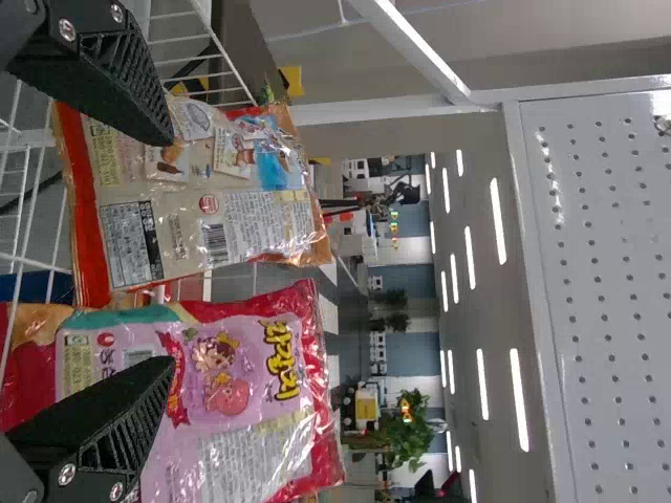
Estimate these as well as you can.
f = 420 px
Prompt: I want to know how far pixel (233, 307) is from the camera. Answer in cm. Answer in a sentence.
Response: That's 34.3 cm.

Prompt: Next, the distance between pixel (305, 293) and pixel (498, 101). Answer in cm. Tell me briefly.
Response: Roughly 25.6 cm.

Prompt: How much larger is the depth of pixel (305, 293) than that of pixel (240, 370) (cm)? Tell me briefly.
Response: About 7.4 cm.

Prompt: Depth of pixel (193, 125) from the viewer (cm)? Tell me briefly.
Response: 31.6 cm from the camera.

